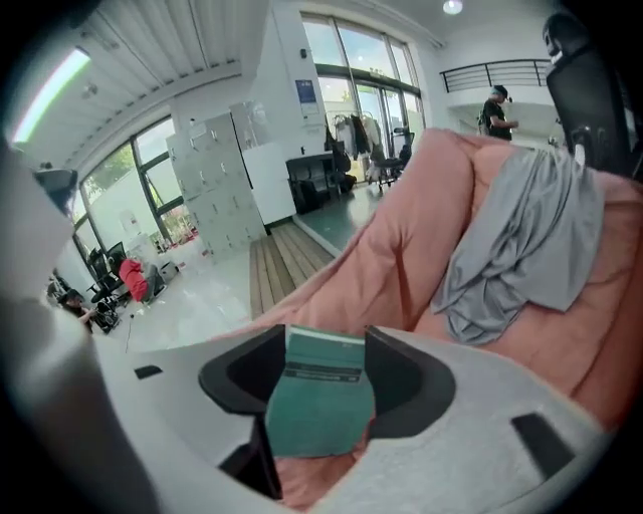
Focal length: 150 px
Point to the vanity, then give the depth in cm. I don't see the vanity anywhere in the frame.
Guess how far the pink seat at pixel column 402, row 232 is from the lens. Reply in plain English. The distance from the camera to the pink seat at pixel column 402, row 232 comes out to 26 cm.
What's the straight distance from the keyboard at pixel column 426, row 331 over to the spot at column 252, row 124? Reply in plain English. I don't see a keyboard.
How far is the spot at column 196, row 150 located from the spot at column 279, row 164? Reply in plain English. Taking depth into account, the spot at column 196, row 150 and the spot at column 279, row 164 are 111 cm apart.
